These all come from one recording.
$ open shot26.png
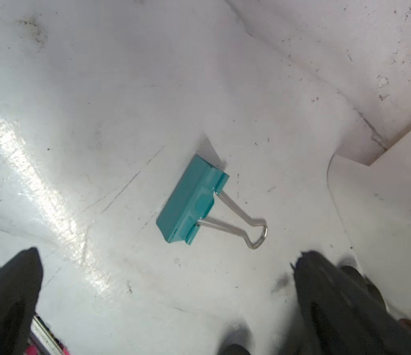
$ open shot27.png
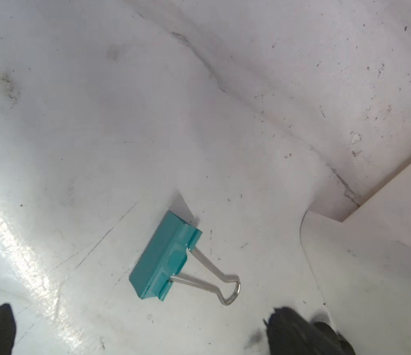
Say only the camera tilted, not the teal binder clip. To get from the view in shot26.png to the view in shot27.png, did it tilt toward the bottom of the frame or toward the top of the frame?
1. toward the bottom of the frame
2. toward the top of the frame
2
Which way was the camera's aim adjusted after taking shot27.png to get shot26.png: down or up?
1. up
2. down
2
